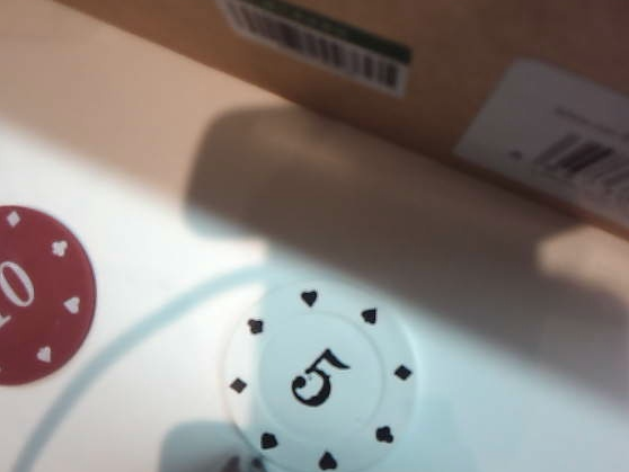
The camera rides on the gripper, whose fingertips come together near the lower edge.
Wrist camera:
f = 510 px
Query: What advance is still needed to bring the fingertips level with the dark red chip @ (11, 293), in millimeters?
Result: Approximately 28 millimeters.
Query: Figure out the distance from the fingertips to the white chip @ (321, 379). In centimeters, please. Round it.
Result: The white chip @ (321, 379) is 2 centimeters away.
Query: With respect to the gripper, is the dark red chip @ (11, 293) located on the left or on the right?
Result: The answer is left.
